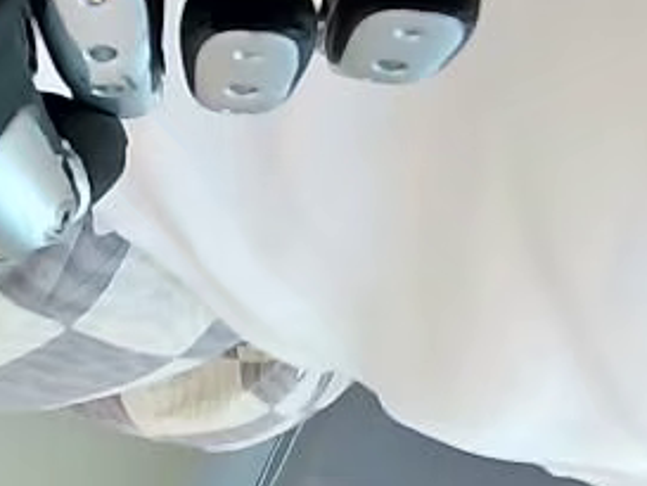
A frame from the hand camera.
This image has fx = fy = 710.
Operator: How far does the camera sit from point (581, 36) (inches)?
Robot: Maybe 7.0 in.
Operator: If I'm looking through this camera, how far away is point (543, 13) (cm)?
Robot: 17.7 cm, roughly.
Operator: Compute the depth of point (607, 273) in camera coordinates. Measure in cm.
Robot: Around 22.1 cm.
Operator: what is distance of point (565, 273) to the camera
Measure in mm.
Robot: Roughly 227 mm.
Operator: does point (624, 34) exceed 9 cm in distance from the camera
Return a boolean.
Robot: True
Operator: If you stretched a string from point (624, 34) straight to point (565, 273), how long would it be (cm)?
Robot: That's roughly 7.7 cm.
